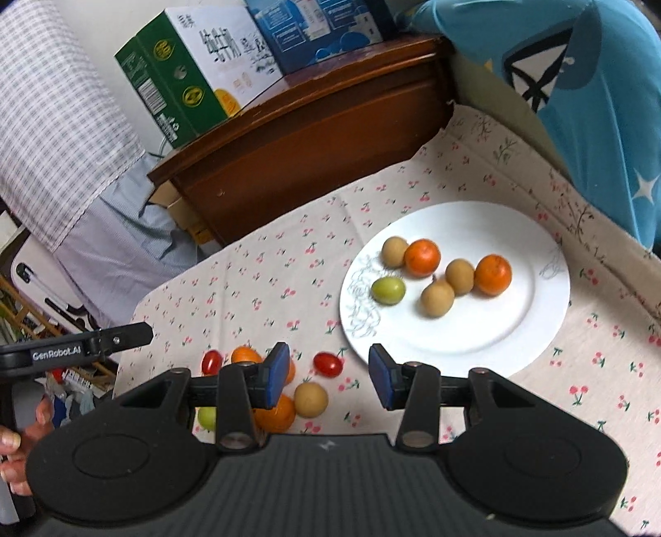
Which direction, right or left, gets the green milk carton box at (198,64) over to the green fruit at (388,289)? right
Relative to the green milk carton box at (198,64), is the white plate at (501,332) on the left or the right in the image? right
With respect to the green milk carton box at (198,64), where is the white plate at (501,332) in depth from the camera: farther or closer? closer
